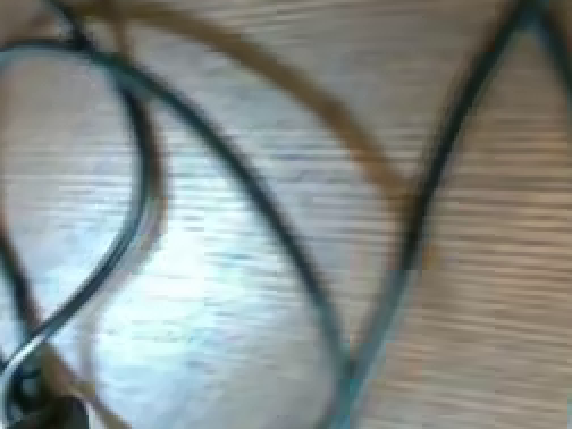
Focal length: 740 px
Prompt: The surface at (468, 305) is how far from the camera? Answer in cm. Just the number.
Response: 13.6

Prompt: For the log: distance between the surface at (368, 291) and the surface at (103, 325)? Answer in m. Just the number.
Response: 0.081

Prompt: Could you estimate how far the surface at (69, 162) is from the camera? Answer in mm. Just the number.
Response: 176

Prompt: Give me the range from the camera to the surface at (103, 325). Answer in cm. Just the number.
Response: 19.6

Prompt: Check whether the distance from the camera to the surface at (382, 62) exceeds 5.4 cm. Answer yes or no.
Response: yes

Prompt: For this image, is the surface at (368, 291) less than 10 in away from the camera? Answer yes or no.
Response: yes

